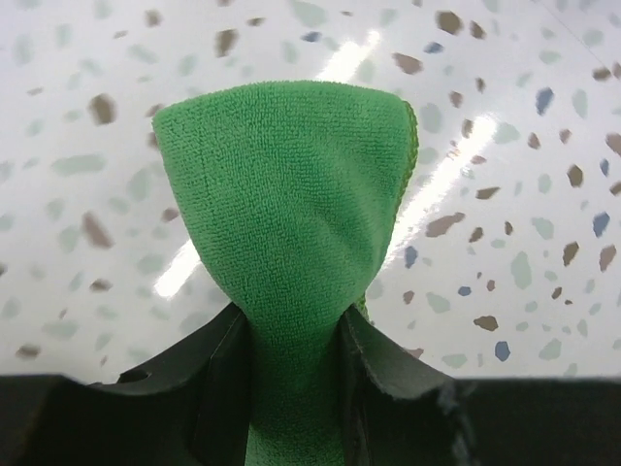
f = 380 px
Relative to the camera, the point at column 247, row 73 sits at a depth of 0.249 m.
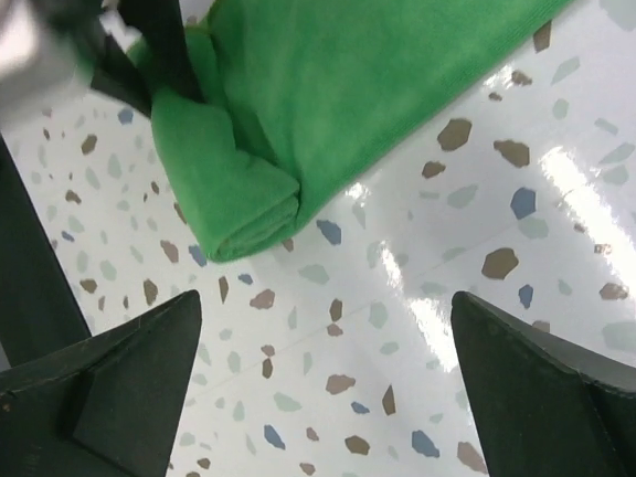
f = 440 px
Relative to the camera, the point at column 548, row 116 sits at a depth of 0.207 m.
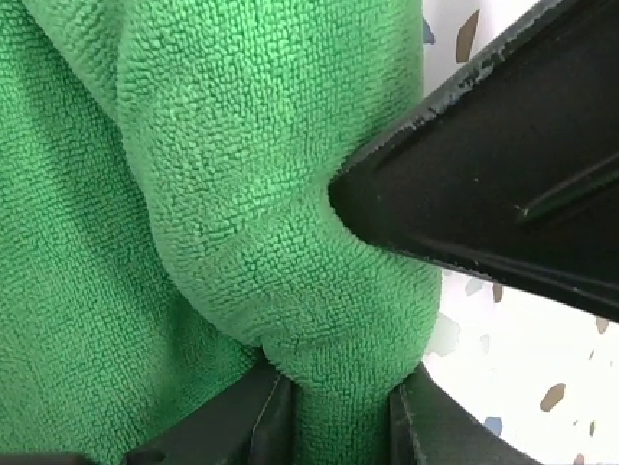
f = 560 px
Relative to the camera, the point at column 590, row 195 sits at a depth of 0.075 m.
